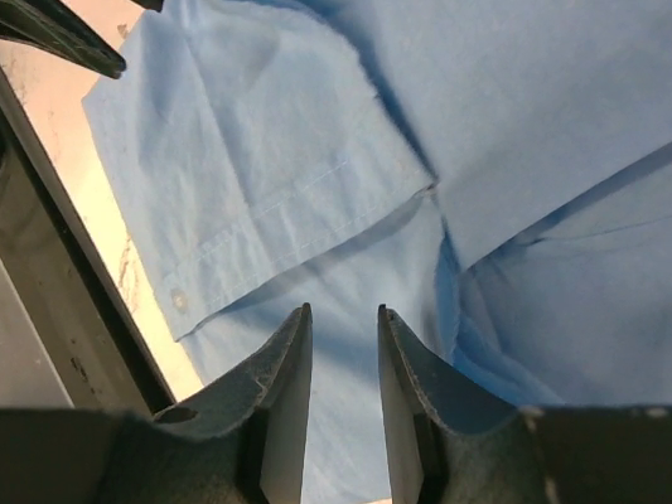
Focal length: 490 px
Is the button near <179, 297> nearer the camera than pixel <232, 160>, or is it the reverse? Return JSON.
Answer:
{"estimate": "pixel <232, 160>"}
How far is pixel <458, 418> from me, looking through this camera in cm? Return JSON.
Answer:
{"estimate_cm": 7.1}
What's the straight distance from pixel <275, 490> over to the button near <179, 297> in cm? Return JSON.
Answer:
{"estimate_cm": 19.2}
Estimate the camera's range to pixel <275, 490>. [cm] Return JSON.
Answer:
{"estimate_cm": 7.9}
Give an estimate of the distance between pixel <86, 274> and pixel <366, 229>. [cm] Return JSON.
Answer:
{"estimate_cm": 27.4}
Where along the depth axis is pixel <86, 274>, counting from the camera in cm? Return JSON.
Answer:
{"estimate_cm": 37.4}
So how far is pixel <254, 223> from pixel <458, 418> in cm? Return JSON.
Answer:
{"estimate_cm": 15.6}
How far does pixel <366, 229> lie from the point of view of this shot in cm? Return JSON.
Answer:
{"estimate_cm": 18.8}
